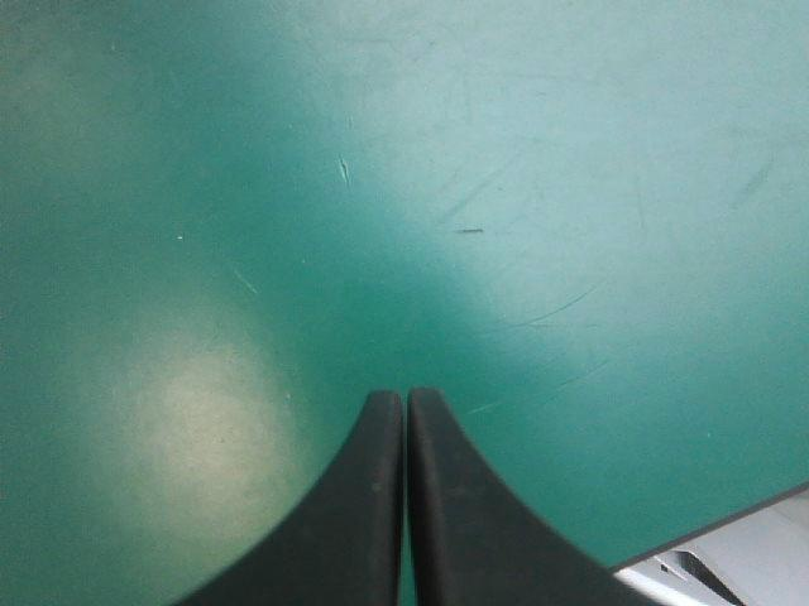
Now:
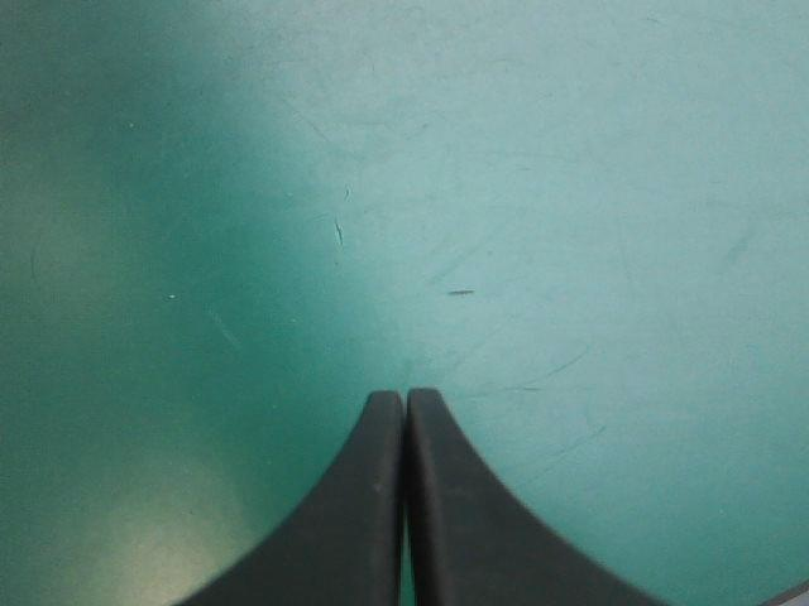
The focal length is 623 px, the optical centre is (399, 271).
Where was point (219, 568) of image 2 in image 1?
[251, 488]
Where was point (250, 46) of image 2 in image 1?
out of view
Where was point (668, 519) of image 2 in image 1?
[659, 442]
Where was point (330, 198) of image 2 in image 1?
[333, 130]
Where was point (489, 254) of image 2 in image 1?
[500, 190]
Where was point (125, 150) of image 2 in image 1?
[109, 76]
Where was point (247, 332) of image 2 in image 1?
[257, 273]
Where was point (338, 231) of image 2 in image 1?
[343, 166]
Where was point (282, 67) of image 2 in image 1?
out of view
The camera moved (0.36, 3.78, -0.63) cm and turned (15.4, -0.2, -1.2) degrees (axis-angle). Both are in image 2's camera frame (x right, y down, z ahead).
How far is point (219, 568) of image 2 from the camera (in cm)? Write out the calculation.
In image 1: (251, 488)
Lens distortion: small
With the camera's turn undone = (251, 488) rotated by (-15.4, 0.2, 1.2) degrees = (225, 697)
Shift in y = 697 - 568 = 129 px
Pixels from centre = 697 - 271 = 426 px
Depth = (focal length * move down - pixels from centre * move ahead) / shift = (623 * 3.78 - 426 * (-0.63)) / 129 = (2354.94 - (-268.38)) / 129 = 2623.32 / 129 = 20.3 cm
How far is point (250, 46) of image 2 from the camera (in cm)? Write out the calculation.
In image 1: out of view, so can't triangulate
Estimated depth: about 25.8 cm
